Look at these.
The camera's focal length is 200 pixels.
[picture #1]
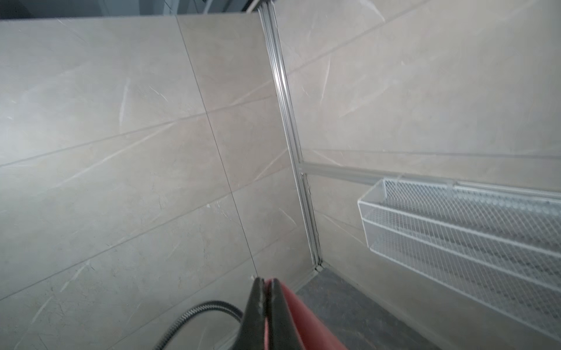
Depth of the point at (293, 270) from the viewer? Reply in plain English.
Looking through the camera, the point at (293, 270) is about 85.8 centimeters away.

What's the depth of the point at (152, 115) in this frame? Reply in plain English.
The depth of the point at (152, 115) is 53.3 centimeters.

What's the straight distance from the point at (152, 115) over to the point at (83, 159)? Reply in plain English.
Straight-line distance, the point at (152, 115) to the point at (83, 159): 18.6 centimeters.

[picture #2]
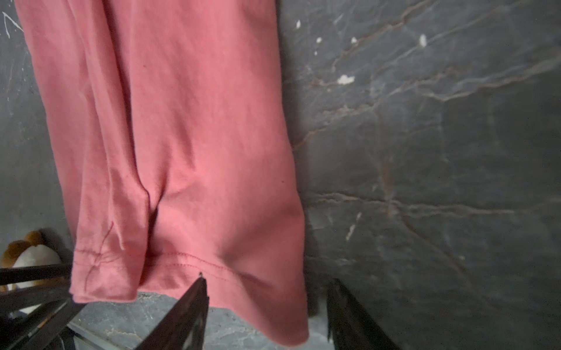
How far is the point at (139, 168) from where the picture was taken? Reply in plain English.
Seen from the camera, the point at (139, 168) lies at a depth of 11.5 centimeters.

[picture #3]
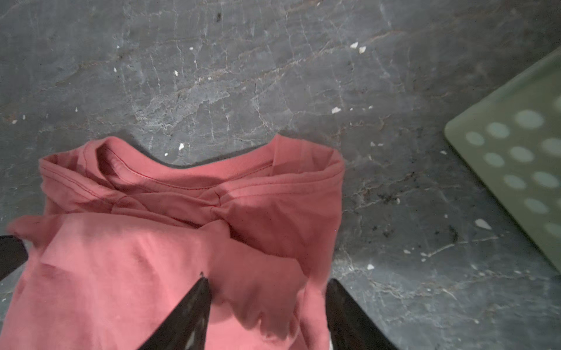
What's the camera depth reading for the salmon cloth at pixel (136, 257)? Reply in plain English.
The scene depth at the salmon cloth at pixel (136, 257) is 11.6 centimeters.

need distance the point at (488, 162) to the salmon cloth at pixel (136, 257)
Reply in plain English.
The distance from the point at (488, 162) to the salmon cloth at pixel (136, 257) is 21.8 centimeters.

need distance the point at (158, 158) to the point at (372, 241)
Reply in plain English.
Straight-line distance, the point at (158, 158) to the point at (372, 241): 19.2 centimeters.

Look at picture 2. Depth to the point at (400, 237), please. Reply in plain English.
The picture puts the point at (400, 237) at a depth of 8.1 centimeters.

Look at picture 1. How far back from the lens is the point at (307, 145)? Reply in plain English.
From the lens, the point at (307, 145) is about 71.9 centimeters away.

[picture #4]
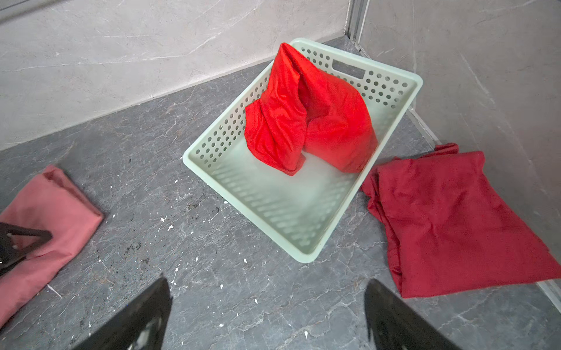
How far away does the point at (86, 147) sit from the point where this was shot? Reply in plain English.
The point at (86, 147) has a depth from the camera of 49.5 centimeters.

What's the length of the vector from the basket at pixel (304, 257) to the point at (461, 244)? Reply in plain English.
The basket at pixel (304, 257) and the point at (461, 244) sit about 21.3 centimeters from each other.

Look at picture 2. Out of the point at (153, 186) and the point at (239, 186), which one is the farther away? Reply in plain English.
When the point at (153, 186) and the point at (239, 186) are compared by camera distance, the farther is the point at (153, 186).

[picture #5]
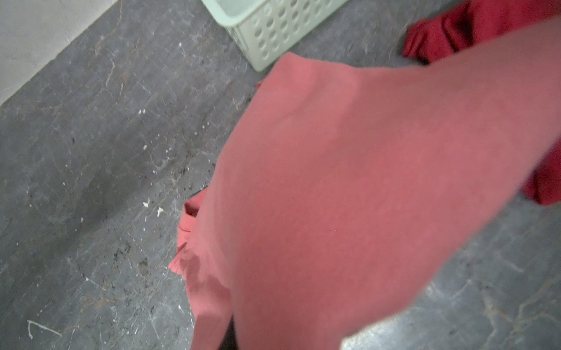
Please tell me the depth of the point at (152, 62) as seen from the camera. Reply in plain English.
Looking through the camera, the point at (152, 62) is about 30.0 centimeters away.

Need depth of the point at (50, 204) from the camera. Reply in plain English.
Looking through the camera, the point at (50, 204) is about 30.7 centimeters away.

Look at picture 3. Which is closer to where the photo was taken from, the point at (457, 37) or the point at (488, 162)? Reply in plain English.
Of the point at (457, 37) and the point at (488, 162), the one in front from the camera's view is the point at (488, 162).

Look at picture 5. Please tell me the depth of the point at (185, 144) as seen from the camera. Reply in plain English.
The camera sees the point at (185, 144) at a depth of 26.5 centimeters.

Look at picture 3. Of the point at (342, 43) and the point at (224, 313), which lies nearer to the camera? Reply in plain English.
Checking the point at (342, 43) against the point at (224, 313), the one with less depth is the point at (224, 313).

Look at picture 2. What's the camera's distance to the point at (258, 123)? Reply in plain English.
The camera is separated from the point at (258, 123) by 8.7 centimeters.

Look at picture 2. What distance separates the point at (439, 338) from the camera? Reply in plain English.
The point at (439, 338) lies at roughly 7.9 centimeters from the camera.

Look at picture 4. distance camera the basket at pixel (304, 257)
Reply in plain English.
The basket at pixel (304, 257) is at a depth of 23.5 centimeters.

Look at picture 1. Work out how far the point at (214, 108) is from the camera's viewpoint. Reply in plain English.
The scene depth at the point at (214, 108) is 61.0 centimeters.

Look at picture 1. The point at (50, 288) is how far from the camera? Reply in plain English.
In camera coordinates, the point at (50, 288) has a depth of 47.1 centimeters.

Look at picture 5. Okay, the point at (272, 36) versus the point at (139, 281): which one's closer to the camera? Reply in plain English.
From the camera's viewpoint, the closer of the point at (272, 36) and the point at (139, 281) is the point at (272, 36).

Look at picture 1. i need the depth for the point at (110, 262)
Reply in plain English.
The scene depth at the point at (110, 262) is 52.4 centimeters.

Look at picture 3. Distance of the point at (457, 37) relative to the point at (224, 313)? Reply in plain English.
The distance separating the point at (224, 313) and the point at (457, 37) is roughly 23.5 centimeters.

